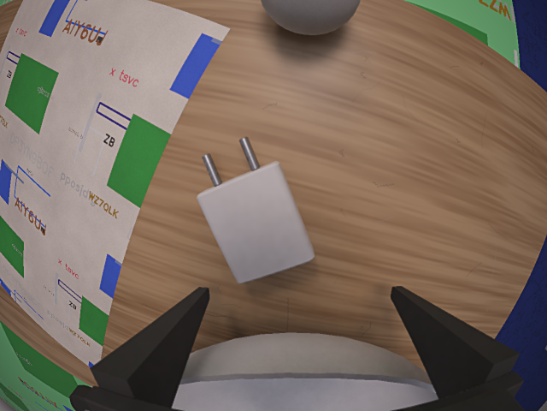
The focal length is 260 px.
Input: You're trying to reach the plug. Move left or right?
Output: left
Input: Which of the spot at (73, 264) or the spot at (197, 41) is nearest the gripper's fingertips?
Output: the spot at (197, 41)
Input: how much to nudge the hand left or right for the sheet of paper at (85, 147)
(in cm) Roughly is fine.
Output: 13 centimeters to the left
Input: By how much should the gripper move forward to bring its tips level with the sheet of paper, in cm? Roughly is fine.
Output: 2 centimeters
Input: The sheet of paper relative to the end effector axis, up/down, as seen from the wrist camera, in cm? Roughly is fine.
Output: 7 centimeters up
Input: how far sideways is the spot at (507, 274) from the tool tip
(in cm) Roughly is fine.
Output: 15 centimeters to the right
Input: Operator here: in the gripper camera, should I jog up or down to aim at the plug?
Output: up
